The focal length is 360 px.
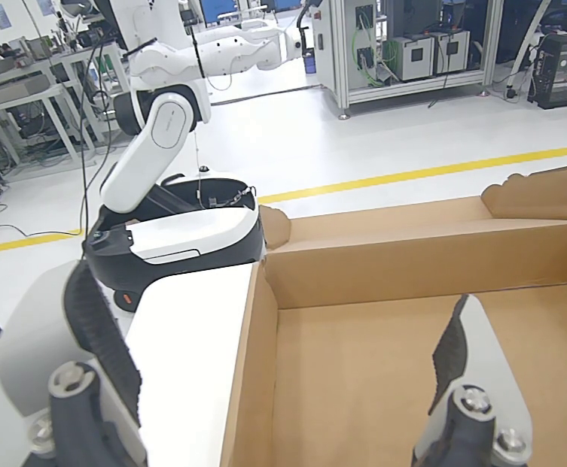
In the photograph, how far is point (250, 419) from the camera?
0.756 feet

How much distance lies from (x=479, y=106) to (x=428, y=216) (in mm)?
2709

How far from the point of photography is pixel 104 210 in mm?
1511

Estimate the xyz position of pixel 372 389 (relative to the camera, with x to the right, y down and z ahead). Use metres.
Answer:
(0.074, 0.130, 0.287)

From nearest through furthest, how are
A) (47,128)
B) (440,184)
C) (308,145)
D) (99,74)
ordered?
(440,184), (308,145), (99,74), (47,128)

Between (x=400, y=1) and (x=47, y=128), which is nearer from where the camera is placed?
(x=400, y=1)

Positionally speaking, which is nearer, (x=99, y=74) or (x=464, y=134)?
(x=464, y=134)

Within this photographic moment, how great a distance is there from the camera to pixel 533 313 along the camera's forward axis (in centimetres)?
32.9

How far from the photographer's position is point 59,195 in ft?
9.04

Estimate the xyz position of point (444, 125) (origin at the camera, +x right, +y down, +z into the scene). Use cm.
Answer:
(111.7, -74.9, 260.5)

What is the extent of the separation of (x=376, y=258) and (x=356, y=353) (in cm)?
9.8

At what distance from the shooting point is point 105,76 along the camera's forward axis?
3.50m

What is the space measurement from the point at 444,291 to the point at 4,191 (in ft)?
12.34

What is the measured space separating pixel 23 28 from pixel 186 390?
562.1 cm

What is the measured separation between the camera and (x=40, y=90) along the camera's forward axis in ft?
10.13

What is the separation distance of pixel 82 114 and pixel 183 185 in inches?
90.24

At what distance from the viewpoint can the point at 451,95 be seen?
10.063 feet

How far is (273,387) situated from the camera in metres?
0.30

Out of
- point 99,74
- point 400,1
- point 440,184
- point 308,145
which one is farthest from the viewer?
point 99,74

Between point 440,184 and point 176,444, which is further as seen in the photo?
point 440,184

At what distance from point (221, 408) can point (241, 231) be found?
3.553 feet

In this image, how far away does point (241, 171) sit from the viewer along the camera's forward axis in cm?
255.3

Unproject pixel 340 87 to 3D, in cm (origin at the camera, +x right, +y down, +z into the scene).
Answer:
(44.5, -113.1, 295.4)
